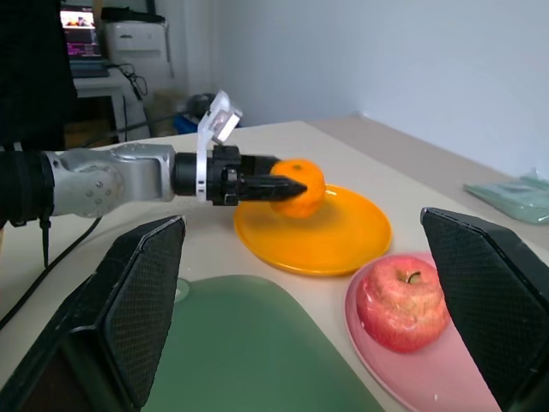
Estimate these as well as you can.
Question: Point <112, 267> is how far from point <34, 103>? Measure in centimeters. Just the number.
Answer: 105.9

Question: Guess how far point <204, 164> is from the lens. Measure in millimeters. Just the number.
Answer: 346

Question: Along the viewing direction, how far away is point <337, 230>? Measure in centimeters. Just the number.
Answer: 44.3

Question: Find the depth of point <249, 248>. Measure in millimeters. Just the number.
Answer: 387

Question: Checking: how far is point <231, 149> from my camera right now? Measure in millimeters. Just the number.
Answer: 367

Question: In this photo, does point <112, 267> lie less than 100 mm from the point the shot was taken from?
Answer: Yes

